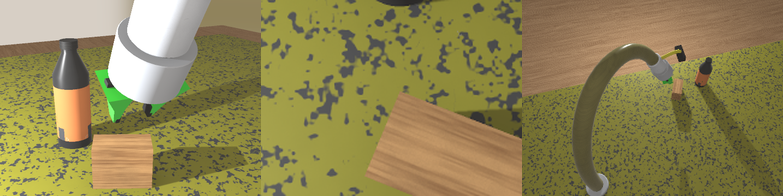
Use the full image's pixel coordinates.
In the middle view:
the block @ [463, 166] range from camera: 20.3 cm
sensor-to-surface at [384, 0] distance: 28.9 cm
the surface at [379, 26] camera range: 29.1 cm
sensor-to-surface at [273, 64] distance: 29.2 cm
